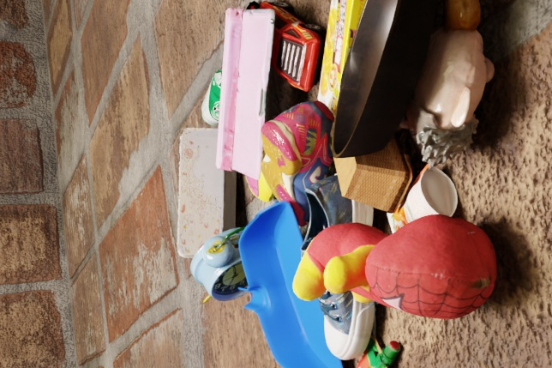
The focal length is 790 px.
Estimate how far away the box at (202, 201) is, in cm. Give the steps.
Endpoints: (194, 127), (191, 258)
Real size ≈ 21.7 cm
Size in the image = sqrt((194 - 191)^2 + (258 - 127)^2) = 131 px
Distance from the camera = focal length * real size / size in the image = 790 * 21.7 / 131 = 130.9 cm
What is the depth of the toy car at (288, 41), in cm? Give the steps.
Endpoints: (284, 8), (304, 91)
Real size ≈ 11.9 cm
Size in the image = sqrt((304 - 284)^2 + (91 - 8)^2) = 85 px
Distance from the camera = focal length * real size / size in the image = 790 * 11.9 / 85 = 110.6 cm
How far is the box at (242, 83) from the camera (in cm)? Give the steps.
Endpoints: (253, 8), (241, 173)
Real size ≈ 23.4 cm
Size in the image = sqrt((253 - 241)^2 + (173 - 8)^2) = 165 px
Distance from the camera = focal length * real size / size in the image = 790 * 23.4 / 165 = 112.0 cm
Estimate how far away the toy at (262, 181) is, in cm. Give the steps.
Endpoints: (263, 155), (268, 201)
Real size ≈ 7.0 cm
Size in the image = sqrt((268 - 263)^2 + (201 - 155)^2) = 46 px
Distance from the camera = focal length * real size / size in the image = 790 * 7.0 / 46 = 120.2 cm
